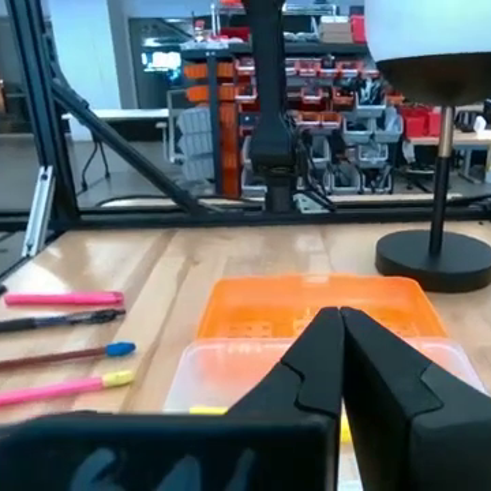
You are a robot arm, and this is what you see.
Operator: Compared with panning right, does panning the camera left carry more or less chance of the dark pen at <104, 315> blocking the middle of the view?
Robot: More.
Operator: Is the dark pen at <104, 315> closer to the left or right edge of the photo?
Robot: Left.
